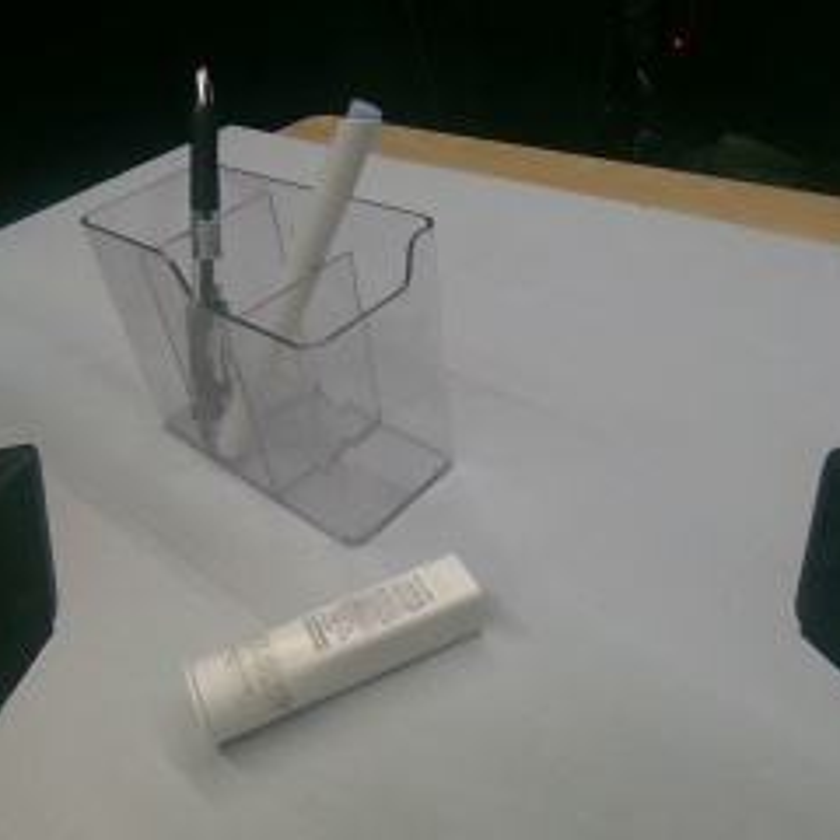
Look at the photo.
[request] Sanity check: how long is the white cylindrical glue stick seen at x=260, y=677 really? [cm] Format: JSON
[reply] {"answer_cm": 8.7}
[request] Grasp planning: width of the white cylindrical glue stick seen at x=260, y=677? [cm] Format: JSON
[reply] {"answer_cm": 2.3}
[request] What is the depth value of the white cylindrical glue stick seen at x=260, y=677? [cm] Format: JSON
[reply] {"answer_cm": 21.1}
